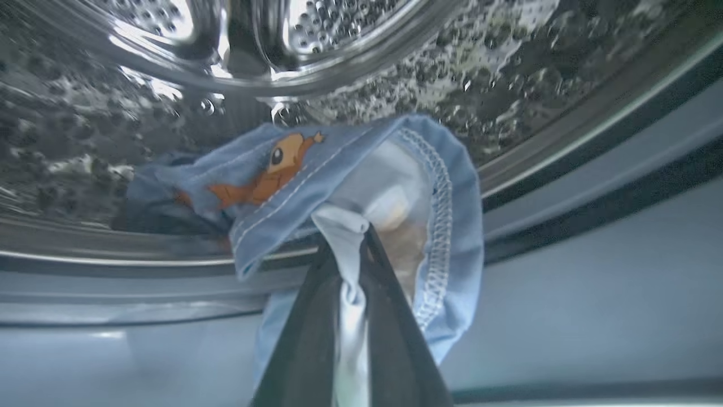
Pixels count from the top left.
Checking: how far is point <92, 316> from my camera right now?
approximately 13.5 cm
